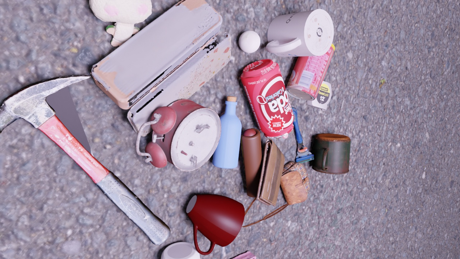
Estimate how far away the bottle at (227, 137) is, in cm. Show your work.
Edge pixels: (232, 96), (224, 168)
True size ≈ 13.5 cm
Size in pixels = √((232 − 224)² + (168 − 96)²) = 72 px
Focal length ≈ 330 px
Depth = focal length × true size / size in pixels = 330 × 13.5 / 72 = 61.9 cm
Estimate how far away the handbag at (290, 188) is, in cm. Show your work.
Edge pixels: (292, 161), (247, 226)
True size ≈ 17.5 cm
Size in pixels = √((292 − 247)² + (226 − 161)²) = 79 px
Depth = focal length × true size / size in pixels = 330 × 17.5 / 79 = 73.1 cm
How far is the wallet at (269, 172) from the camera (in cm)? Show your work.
Edge pixels: (275, 144), (266, 204)
True size ≈ 12.3 cm
Size in pixels = √((275 − 266)² + (204 − 144)²) = 61 px
Depth = focal length × true size / size in pixels = 330 × 12.3 / 61 = 66.5 cm
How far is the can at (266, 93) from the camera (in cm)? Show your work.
Edge pixels: (258, 60), (284, 138)
True size ≈ 15.8 cm
Size in pixels = √((284 − 258)² + (138 − 60)²) = 82 px
Depth = focal length × true size / size in pixels = 330 × 15.8 / 82 = 63.6 cm
